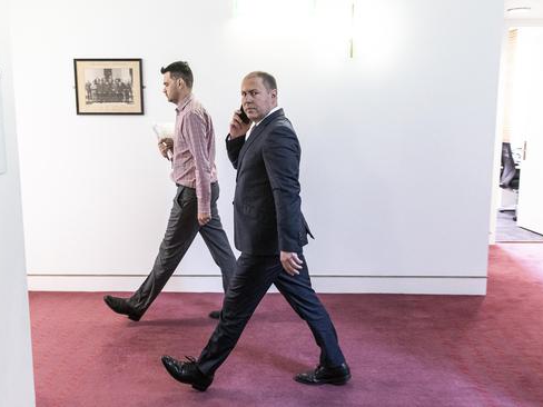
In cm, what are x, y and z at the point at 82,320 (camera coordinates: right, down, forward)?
(-133, 83, 387)

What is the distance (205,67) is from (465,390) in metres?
2.87

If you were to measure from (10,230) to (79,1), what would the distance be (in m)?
2.56

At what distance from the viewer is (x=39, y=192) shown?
14.4 feet

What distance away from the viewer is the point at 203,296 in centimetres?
439

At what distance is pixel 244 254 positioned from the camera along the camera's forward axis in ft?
9.00

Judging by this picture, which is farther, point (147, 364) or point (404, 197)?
point (404, 197)

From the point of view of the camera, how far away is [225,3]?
163 inches

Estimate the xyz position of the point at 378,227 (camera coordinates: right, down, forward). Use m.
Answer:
(0.87, 0.19, 4.39)

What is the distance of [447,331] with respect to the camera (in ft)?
12.1

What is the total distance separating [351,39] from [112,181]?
2.17m

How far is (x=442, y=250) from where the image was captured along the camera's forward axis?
14.5ft

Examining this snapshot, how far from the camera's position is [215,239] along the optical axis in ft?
12.2

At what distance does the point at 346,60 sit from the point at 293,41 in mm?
434

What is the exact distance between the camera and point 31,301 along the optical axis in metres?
4.23

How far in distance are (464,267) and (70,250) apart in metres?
3.20

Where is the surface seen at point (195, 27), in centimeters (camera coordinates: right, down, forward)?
(-58, -134, 416)

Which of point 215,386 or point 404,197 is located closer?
point 215,386

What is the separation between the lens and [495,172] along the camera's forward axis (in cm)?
648

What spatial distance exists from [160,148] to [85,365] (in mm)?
1497

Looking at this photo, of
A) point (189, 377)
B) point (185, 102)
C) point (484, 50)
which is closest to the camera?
point (189, 377)

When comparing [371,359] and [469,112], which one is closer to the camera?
[371,359]

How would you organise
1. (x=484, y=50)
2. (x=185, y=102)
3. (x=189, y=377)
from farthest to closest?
(x=484, y=50) → (x=185, y=102) → (x=189, y=377)
